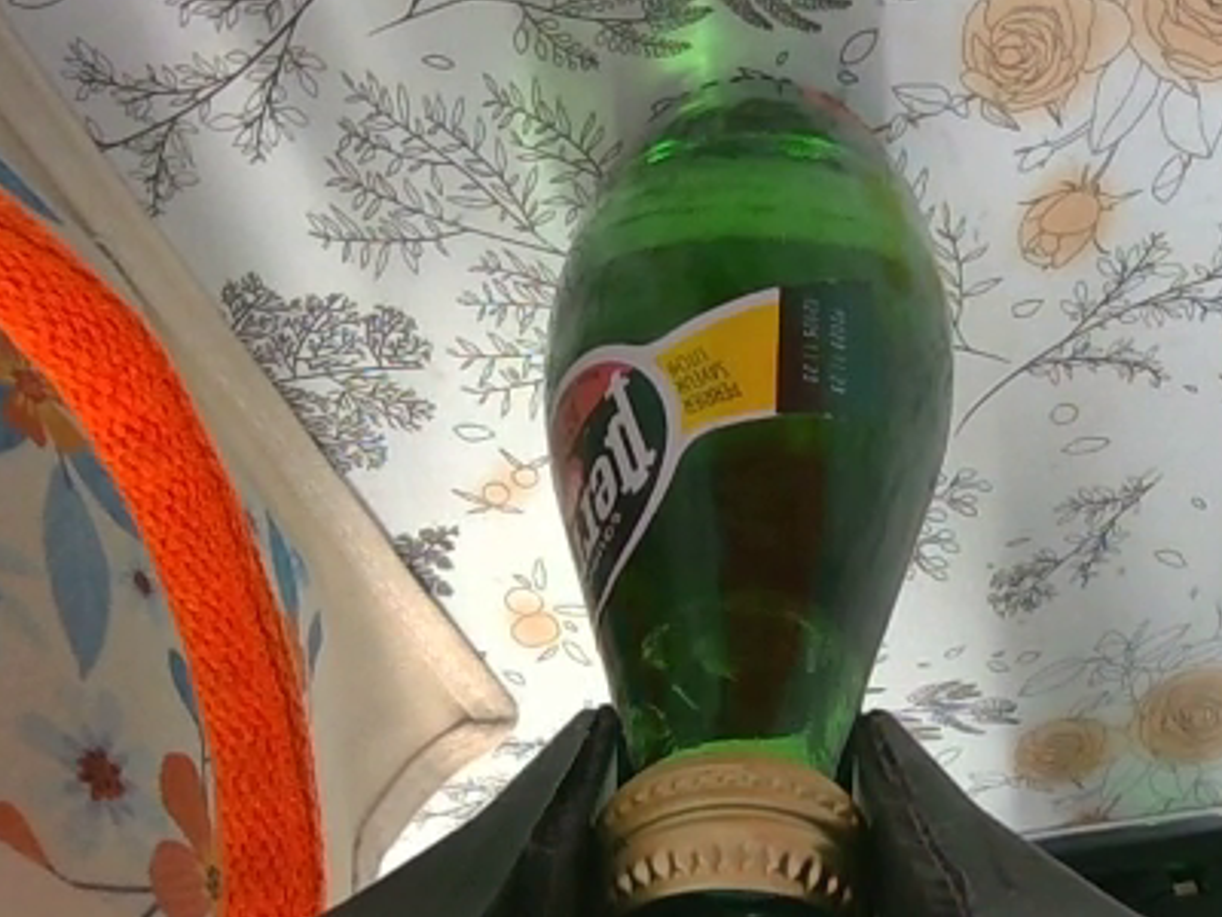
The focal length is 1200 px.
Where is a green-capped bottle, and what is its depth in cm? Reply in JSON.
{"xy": [746, 356], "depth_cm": 14.8}
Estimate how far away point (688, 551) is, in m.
0.14
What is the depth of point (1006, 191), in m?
0.26
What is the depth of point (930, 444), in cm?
16.2
